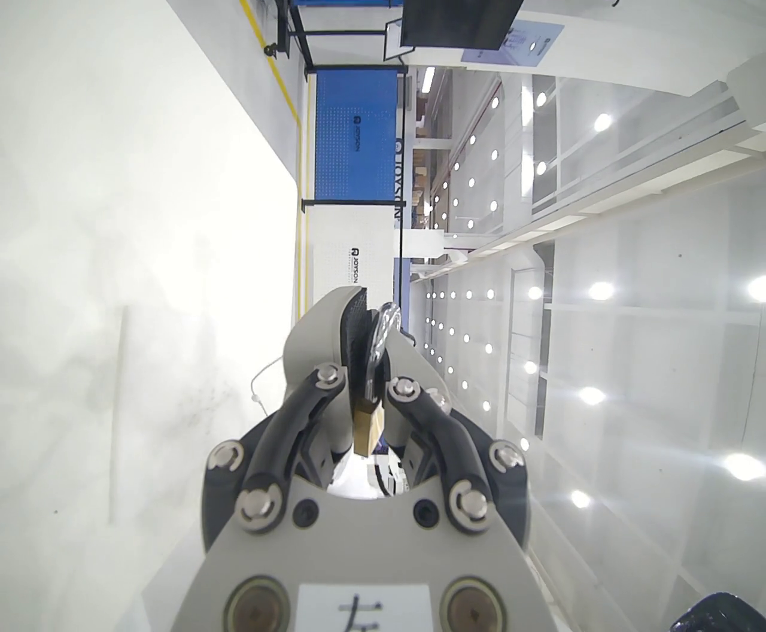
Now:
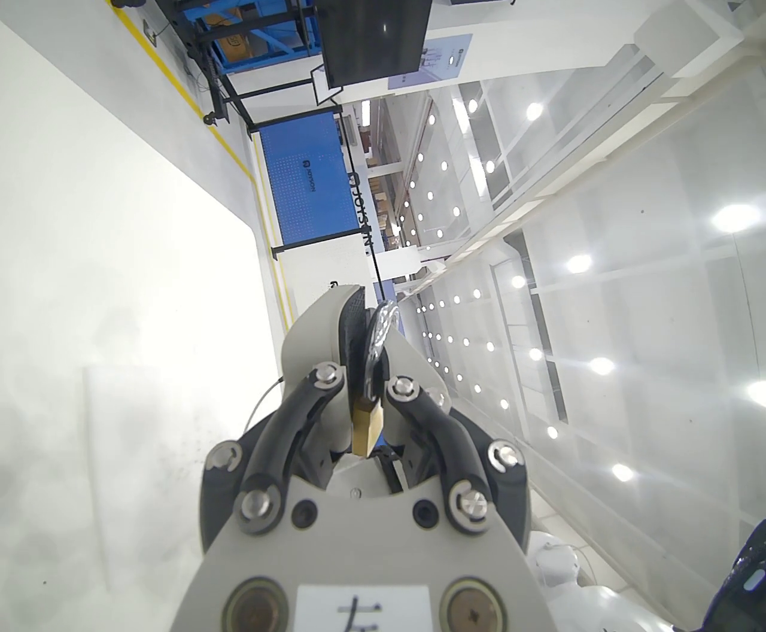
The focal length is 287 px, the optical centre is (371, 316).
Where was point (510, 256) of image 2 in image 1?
[535, 265]
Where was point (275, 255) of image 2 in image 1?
[304, 207]
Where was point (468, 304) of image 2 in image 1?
[479, 302]
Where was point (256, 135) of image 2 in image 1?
[312, 77]
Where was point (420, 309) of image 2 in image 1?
[430, 294]
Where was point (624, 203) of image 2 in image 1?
[665, 242]
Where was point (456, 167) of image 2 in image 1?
[506, 159]
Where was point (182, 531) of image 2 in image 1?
[184, 473]
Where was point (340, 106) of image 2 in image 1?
[406, 67]
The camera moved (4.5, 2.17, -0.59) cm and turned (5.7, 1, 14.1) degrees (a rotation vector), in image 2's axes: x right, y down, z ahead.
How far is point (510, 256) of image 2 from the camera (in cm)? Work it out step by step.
In image 1: (535, 265)
Lens distortion: small
Corrected for the turn = (535, 265) rotated by (-5.7, -1, -14.1) degrees = (512, 258)
Shift in x = 512 − 510 = 2 px, too small to triangulate
Depth by eye ≈ 549.1 cm
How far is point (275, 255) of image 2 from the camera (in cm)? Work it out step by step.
In image 1: (304, 207)
Lens distortion: small
Corrected for the turn = (304, 207) rotated by (-5.7, -1, -14.1) degrees = (280, 257)
Shift in x = 280 − 275 = 5 px, too small to triangulate
Depth by eye ≈ 327.8 cm
